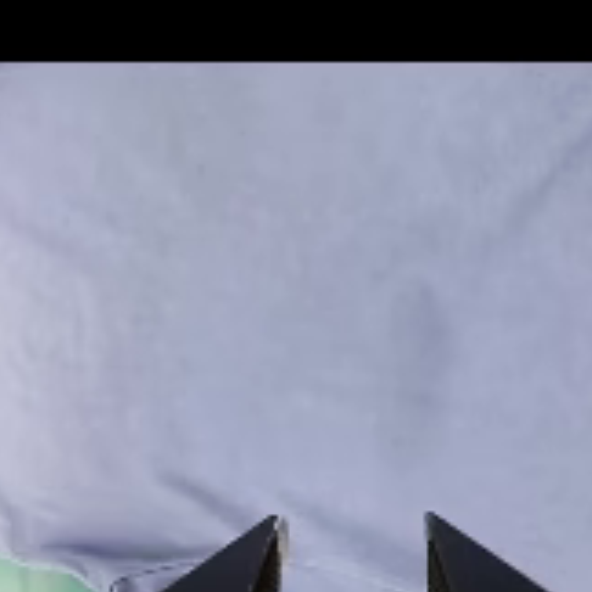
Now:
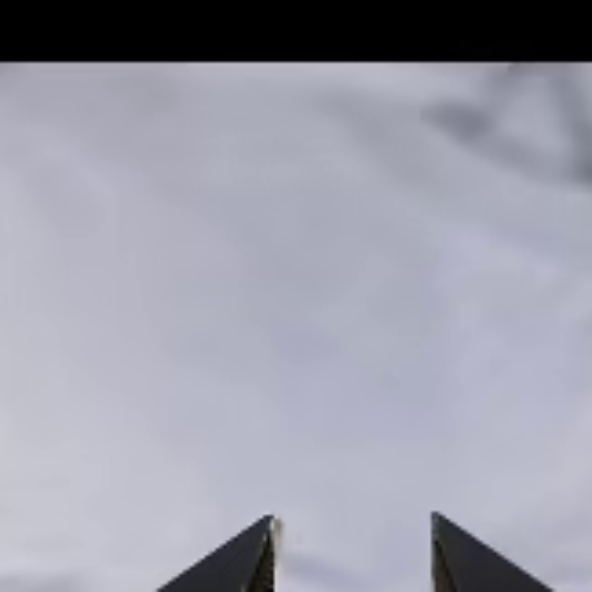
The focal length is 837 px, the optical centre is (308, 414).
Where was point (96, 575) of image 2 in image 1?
hidden
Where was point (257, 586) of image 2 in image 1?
on the gripper
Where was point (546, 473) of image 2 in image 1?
out of view
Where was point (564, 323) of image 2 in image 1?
out of view
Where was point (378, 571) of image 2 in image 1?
out of view
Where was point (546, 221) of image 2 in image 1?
out of view
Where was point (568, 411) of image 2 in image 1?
out of view
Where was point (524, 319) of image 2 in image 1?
out of view
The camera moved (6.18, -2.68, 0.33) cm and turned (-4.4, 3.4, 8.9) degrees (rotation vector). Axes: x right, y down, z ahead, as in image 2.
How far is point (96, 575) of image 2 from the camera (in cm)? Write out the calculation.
Match in image 1: hidden, so can't triangulate
Depth by eye ~ 38.5 cm
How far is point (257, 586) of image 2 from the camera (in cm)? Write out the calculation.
Match in image 1: it moves with the camera, so can't triangulate
Depth by eye ~ 14.4 cm
